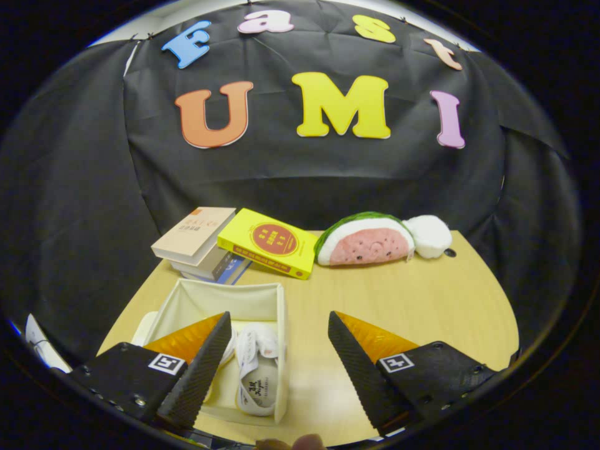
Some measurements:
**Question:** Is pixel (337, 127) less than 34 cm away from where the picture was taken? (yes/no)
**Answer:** No

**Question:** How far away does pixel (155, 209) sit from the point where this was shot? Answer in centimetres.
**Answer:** 80.6 cm

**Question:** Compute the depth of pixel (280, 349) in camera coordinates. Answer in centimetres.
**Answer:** 19.6 cm

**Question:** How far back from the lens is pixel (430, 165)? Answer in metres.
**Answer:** 0.677 m

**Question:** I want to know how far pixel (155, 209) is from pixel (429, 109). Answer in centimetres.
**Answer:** 135.0 cm

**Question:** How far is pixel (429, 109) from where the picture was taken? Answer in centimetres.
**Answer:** 54.2 cm

